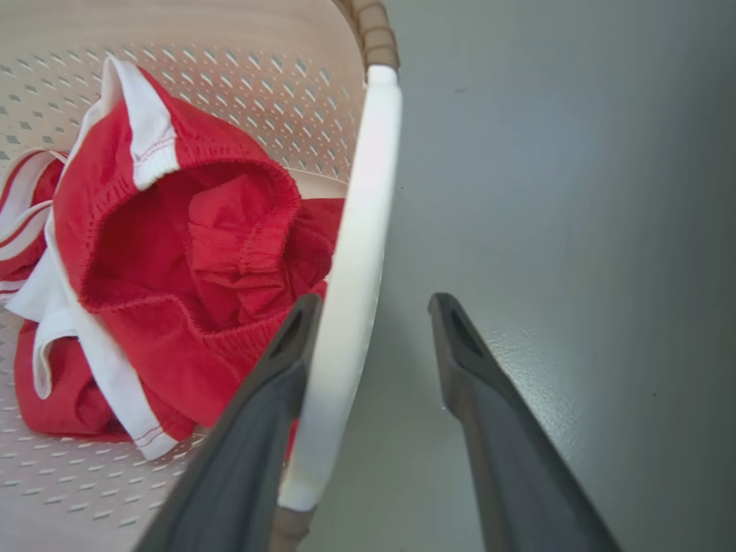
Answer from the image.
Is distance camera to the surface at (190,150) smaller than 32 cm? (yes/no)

Yes.

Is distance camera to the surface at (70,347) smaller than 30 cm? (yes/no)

Yes.

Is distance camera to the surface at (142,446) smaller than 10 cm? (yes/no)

No.

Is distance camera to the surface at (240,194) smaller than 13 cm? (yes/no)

No.

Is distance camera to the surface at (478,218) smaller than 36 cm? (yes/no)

Yes.

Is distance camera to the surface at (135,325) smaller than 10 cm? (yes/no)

No.

